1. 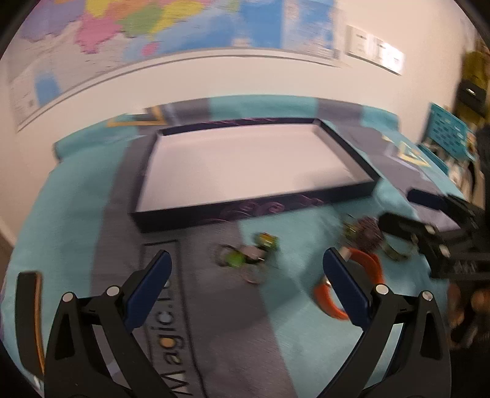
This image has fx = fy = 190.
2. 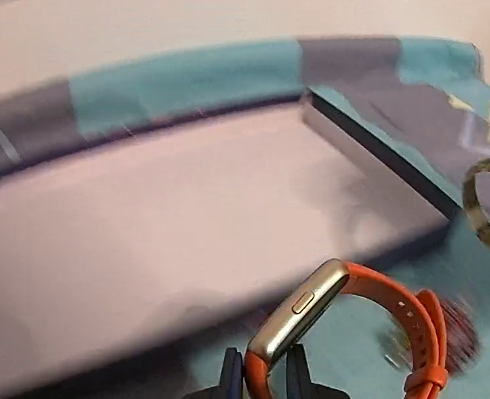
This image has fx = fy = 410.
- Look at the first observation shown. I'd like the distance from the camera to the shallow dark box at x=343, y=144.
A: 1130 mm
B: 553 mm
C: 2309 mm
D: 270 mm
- D
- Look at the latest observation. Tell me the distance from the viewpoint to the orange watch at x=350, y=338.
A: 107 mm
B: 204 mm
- B
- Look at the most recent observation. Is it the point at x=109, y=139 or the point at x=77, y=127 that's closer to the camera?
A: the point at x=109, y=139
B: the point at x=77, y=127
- A
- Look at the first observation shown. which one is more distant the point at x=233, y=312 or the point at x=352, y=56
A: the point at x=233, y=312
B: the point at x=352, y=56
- B
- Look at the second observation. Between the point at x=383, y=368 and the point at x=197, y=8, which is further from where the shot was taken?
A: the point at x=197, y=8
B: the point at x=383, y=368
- A
